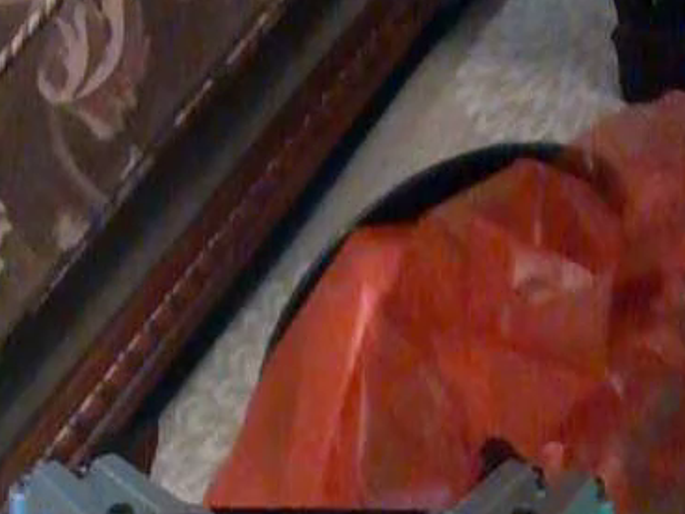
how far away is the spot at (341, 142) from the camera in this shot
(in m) About 1.070 m from the camera.
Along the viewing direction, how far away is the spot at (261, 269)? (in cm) It's 96.2 cm away.
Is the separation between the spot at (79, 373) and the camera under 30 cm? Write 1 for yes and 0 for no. 0
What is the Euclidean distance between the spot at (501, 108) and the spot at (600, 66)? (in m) roughly 0.129 m
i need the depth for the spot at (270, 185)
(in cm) 85.0 cm, roughly.
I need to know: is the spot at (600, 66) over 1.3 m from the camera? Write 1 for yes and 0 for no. 0
